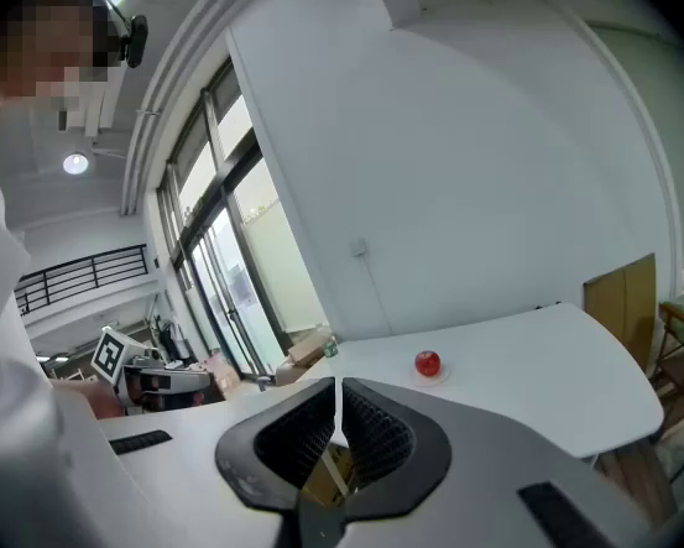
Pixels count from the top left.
Input: Estimate the camera's range to point (x=381, y=282). No need to be exact.
Output: Seen from the camera, point (x=381, y=282) lies at a depth of 94cm.
Input: Estimate the camera's range to the apple at (x=426, y=361). No need to be exact.
Output: Along the camera's viewing axis, the apple at (x=426, y=361) is 49cm out.
Input: Which is the more distant of point (x=361, y=443) and point (x=344, y=163)?
Output: Out of point (x=361, y=443) and point (x=344, y=163), the one further from the camera is point (x=344, y=163).
Input: Check: point (x=500, y=385) nearer than 20cm to camera? Yes or no?
Output: No.
Input: Which is the more distant of point (x=273, y=365) and point (x=376, y=228)?
Output: Checking point (x=273, y=365) against point (x=376, y=228), the farther from the camera turns out to be point (x=273, y=365).
Input: Distance of point (x=424, y=308) from the lens? No need to be exact.
Output: Along the camera's viewing axis, point (x=424, y=308) is 87cm out.
